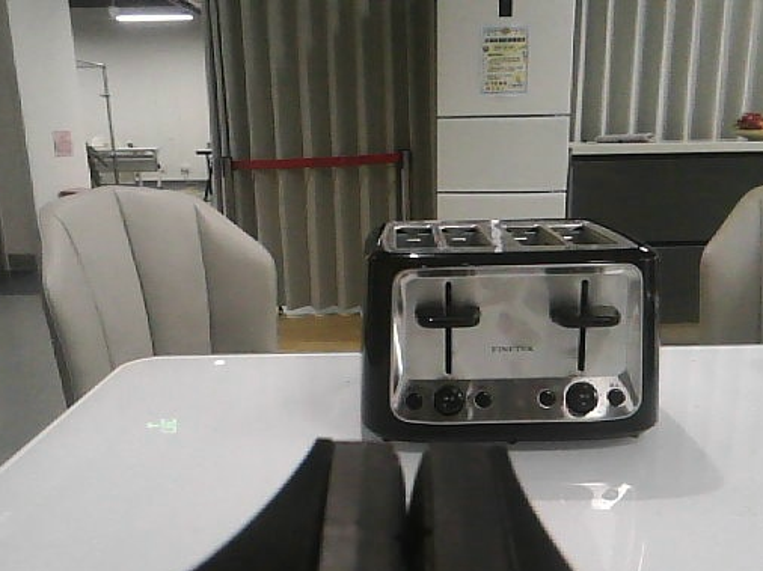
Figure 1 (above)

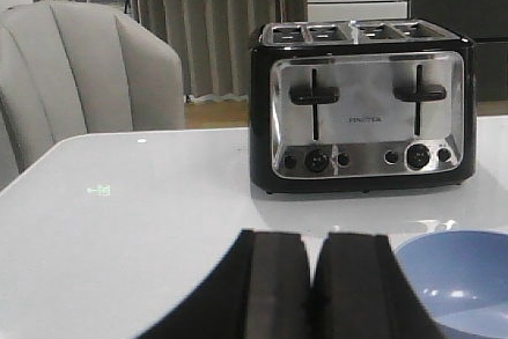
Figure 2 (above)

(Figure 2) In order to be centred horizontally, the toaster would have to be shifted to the left.
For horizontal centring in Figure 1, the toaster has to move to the left.
